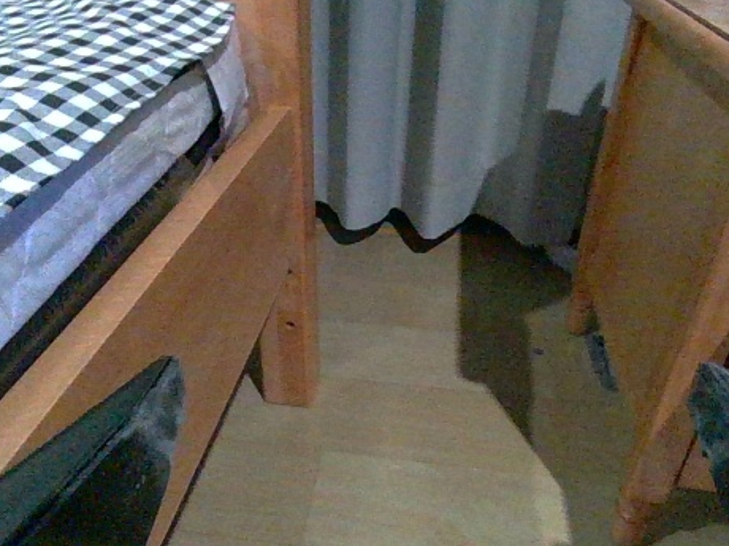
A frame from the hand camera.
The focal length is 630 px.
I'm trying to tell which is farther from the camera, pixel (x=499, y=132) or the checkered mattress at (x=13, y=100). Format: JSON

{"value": "pixel (x=499, y=132)"}

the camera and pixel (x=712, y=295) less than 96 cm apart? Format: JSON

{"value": true}

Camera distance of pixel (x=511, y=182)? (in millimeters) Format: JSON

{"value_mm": 1024}

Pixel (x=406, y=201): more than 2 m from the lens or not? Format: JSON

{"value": false}

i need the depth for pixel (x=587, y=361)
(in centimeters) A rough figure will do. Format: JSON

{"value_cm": 85}

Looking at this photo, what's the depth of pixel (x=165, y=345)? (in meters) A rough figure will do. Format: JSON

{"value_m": 0.34}

